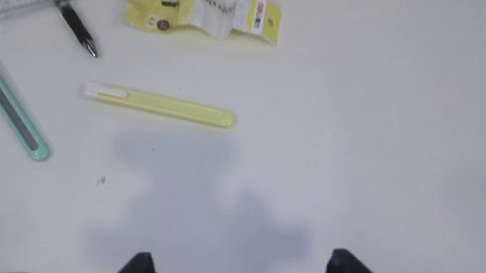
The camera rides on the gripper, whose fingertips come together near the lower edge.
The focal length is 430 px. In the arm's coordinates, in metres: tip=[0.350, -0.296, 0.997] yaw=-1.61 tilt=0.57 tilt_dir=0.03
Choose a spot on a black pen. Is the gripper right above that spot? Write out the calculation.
Black pen: pixel (74, 22)
Going straight down, the gripper lands at: (245, 246)
Error right in the picture ≈ -0.150 m
Error up in the picture ≈ 0.198 m
Picture right, in the arm's axes = (cos(yaw), sin(yaw)) = (cos(-1.61), sin(-1.61)) = (-0.039, -0.999)
Picture up, in the arm's axes = (-sin(yaw), cos(yaw)) = (0.999, -0.039)
Move = error right × picture right + error up × picture up = -0.150 × (-0.039, -0.999) + 0.198 × (0.999, -0.039) = (0.204, 0.142) m
Goal = tip + move = (0.350, -0.296) + (0.204, 0.142) = (0.554, -0.154) m
Length of the move = √(0.204² + 0.142²) = 0.249 m
Lined up (within 0.02 m)? 0.249 ≥ 0.02, so no
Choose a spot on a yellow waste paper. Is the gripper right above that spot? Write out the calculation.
Yellow waste paper: pixel (254, 15)
Going straight down, the gripper lands at: (245, 246)
Error right in the picture ≈ 0.010 m
Error up in the picture ≈ 0.197 m
Picture right, in the arm's axes = (cos(yaw), sin(yaw)) = (cos(-1.61), sin(-1.61)) = (-0.039, -0.999)
Picture up, in the arm's axes = (-sin(yaw), cos(yaw)) = (0.999, -0.039)
Move = error right × picture right + error up × picture up = 0.010 × (-0.039, -0.999) + 0.197 × (0.999, -0.039) = (0.196, -0.018) m
Goal = tip + move = (0.350, -0.296) + (0.196, -0.018) = (0.546, -0.314) m
Length of the move = √(0.196² + (-0.018)²) = 0.197 m
Lined up (within 0.02 m)? 0.197 ≥ 0.02, so no
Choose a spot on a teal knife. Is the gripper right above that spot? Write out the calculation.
Teal knife: pixel (22, 125)
Going straight down, the gripper lands at: (245, 246)
Error right in the picture ≈ -0.185 m
Error up in the picture ≈ 0.102 m
Picture right, in the arm's axes = (cos(yaw), sin(yaw)) = (cos(-1.61), sin(-1.61)) = (-0.039, -0.999)
Picture up, in the arm's axes = (-sin(yaw), cos(yaw)) = (0.999, -0.039)
Move = error right × picture right + error up × picture up = -0.185 × (-0.039, -0.999) + 0.102 × (0.999, -0.039) = (0.109, 0.181) m
Goal = tip + move = (0.350, -0.296) + (0.109, 0.181) = (0.459, -0.115) m
Length of the move = √(0.109² + 0.181²) = 0.211 m
Lined up (within 0.02 m)? 0.211 ≥ 0.02, so no
